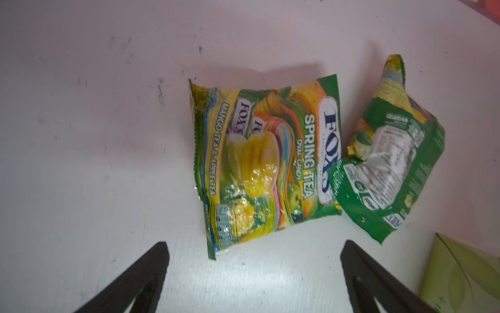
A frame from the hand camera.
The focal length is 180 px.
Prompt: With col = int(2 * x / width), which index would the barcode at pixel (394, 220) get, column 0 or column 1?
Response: column 1

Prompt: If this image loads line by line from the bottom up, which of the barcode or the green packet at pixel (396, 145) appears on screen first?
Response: the barcode

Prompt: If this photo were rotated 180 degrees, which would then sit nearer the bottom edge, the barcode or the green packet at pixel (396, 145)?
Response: the green packet

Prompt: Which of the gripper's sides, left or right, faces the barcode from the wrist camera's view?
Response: right

